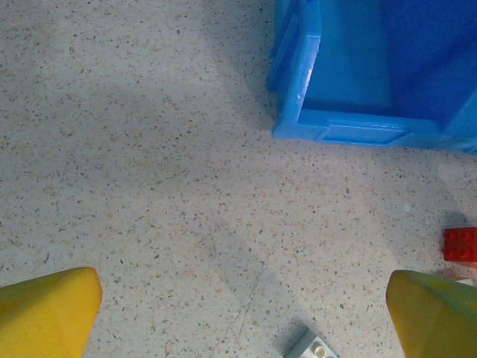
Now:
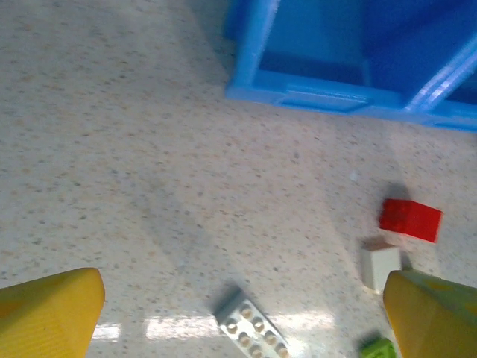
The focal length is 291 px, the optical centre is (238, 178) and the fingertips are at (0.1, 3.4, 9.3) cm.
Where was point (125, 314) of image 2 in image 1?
[195, 355]
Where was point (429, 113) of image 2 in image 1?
[468, 138]
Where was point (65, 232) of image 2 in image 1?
[141, 271]
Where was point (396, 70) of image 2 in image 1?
[428, 104]
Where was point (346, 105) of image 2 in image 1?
[386, 136]
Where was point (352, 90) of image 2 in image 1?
[389, 121]
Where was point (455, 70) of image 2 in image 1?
out of view
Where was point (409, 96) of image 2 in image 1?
[445, 124]
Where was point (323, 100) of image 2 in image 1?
[364, 133]
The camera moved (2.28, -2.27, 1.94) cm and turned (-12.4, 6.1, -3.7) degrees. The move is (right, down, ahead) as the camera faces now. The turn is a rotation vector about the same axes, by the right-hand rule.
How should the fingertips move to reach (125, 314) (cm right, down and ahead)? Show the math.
Same point in image 1: (195, 355)
Lens distortion: small
Without the rotation = (195, 355) rotated by (12.4, -6.1, 3.7) degrees = (160, 277)
Parallax in y = 277 - 314 = -37 px
Pixels from centre = 277 - 178 = 99 px
Depth = (focal length * move down - pixels from centre * move ahead) / parallax = (291 * (-2.27) - 99 * 1.94) / (-37) = (-660.57 - 192.06) / (-37) = -852.63 / (-37) = 23.0 cm
Right of the camera ≈ -9.1 cm
Down from the camera ≈ 10.9 cm
From the fingertips = (right, down, depth) - fingertips = (-9.1, 10.9, 23.0) - (0.1, 3.4, 9.3) = (-9.2, 7.5, 13.7) cm
If I closed now, would that point be between the fingertips? no
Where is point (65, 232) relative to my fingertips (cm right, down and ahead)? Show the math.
Same point in image 1: (141, 271)
Lens distortion: small
Without the rotation = (141, 271) rotated by (12.4, -6.1, 3.7) degrees = (106, 200)
Parallax in x = 106 - 65 = 41 px
Pixels from centre = 106 - 238 = -132 px
Depth = (focal length * move right - pixels from centre * move ahead) / parallax = (291 * 2.28 - (-132) * 1.94) / 41 = (663.48 - (-256.08)) / 41 = 919.56 / 41 = 22.4 cm
Right of the camera ≈ -13.5 cm
Down from the camera ≈ 4.2 cm
From the fingertips = (right, down, depth) - fingertips = (-13.5, 4.2, 22.4) - (0.1, 3.4, 9.3) = (-13.6, 0.8, 13.1) cm
If I closed now, would that point be between the fingertips? no
